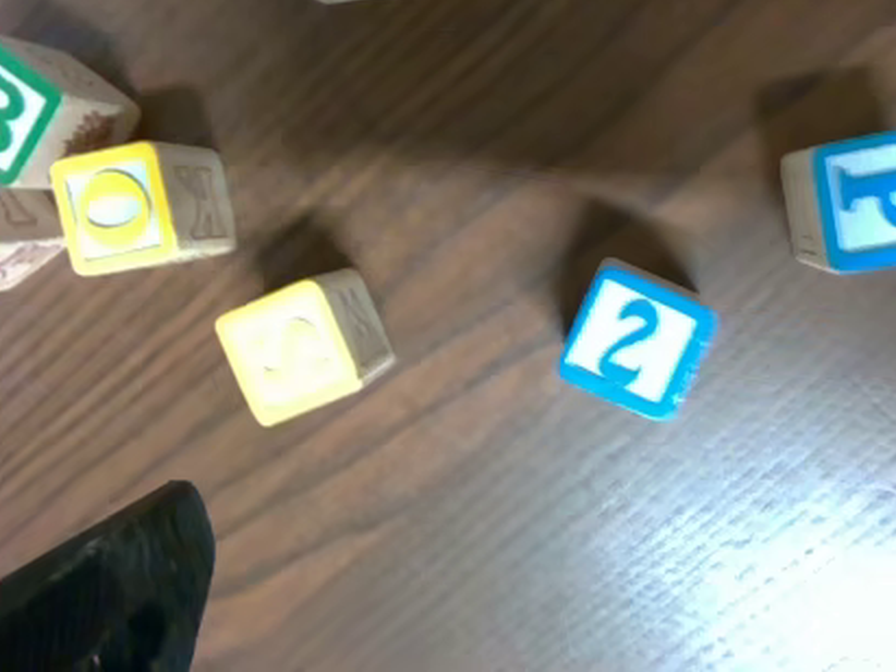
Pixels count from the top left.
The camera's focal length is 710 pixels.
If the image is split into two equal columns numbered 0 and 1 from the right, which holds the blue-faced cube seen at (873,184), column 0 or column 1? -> column 0
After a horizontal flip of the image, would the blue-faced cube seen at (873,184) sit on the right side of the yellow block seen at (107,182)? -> no
